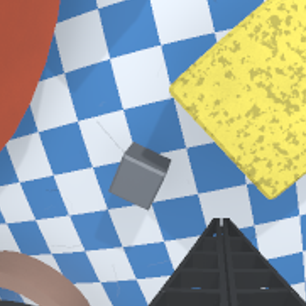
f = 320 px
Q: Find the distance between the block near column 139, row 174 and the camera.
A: 146 mm.
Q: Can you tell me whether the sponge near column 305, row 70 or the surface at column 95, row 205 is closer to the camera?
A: The sponge near column 305, row 70, I think.
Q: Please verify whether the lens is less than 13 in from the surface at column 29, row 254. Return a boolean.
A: True
